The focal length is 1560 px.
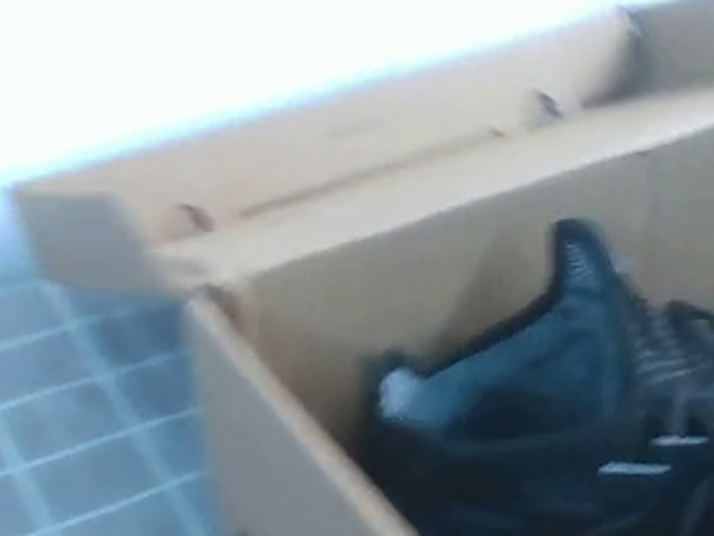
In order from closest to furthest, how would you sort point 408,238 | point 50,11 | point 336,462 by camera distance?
point 336,462
point 408,238
point 50,11

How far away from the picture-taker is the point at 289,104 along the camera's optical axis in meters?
0.750

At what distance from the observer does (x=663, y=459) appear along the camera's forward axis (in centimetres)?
51.7

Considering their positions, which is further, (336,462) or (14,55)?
(14,55)

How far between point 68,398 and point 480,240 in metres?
0.218

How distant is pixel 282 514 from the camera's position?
1.621ft

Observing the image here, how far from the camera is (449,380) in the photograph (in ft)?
1.768

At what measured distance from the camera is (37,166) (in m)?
0.715

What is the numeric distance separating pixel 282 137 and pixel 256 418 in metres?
0.249

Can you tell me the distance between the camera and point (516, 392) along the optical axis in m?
0.533

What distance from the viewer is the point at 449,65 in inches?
29.23

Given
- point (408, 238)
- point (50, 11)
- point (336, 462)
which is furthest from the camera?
point (50, 11)

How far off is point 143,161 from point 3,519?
16.6 cm

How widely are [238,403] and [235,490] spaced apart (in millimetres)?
54

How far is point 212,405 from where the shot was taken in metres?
0.531

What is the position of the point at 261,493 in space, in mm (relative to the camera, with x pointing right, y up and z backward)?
(-31, -73, -508)

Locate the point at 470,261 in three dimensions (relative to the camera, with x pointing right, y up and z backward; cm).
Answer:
(4.0, 0.3, -55.7)

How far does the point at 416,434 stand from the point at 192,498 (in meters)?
0.144

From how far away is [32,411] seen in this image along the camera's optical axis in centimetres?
67.3

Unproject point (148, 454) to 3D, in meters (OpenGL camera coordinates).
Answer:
(-0.085, -0.077, -0.647)

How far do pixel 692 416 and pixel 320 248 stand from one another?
13.7 cm

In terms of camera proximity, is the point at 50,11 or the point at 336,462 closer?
the point at 336,462

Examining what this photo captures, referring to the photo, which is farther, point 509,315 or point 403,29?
point 403,29
